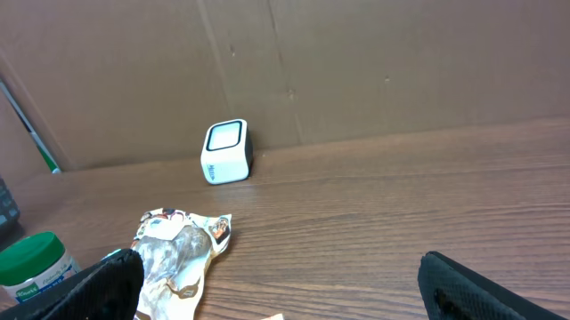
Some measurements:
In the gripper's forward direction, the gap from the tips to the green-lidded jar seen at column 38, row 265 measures 17.4 cm.
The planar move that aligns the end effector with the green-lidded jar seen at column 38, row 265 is 28.1 cm to the left and 17.7 cm down.
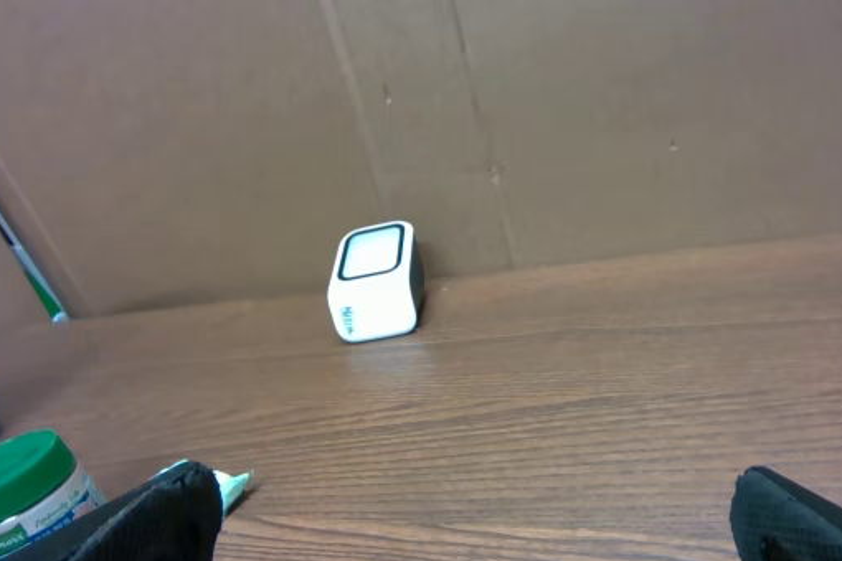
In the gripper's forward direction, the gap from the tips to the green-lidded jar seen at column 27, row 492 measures 17.5 cm.
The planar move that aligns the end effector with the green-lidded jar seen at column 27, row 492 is 28.2 cm to the left and 17.7 cm down.
